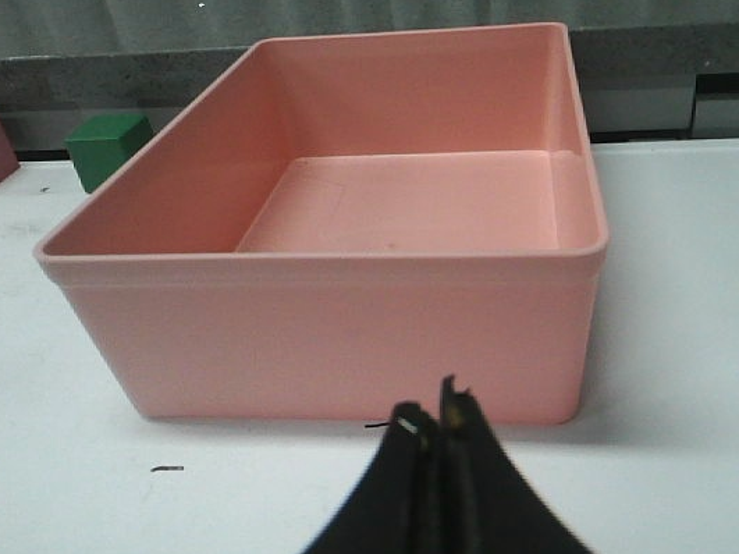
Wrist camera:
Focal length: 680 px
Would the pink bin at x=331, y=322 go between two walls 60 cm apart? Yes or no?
yes
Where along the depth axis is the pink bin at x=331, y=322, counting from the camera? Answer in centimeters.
Somewhere near 29.2 cm.
